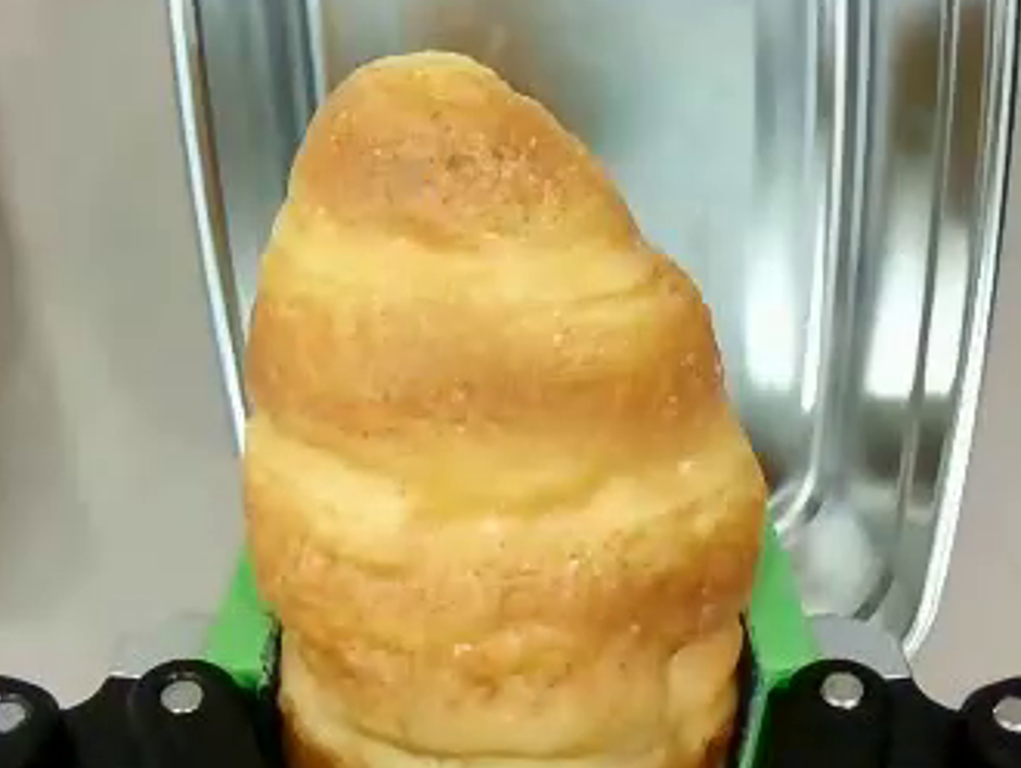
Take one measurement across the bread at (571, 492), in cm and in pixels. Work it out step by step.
Physical size: about 5.1 cm
Edge pixels: (245, 492), (762, 492)
Size in the image = 762 - 245 = 517 px
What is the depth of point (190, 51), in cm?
15.4
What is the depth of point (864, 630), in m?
0.12
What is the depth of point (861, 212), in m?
0.21
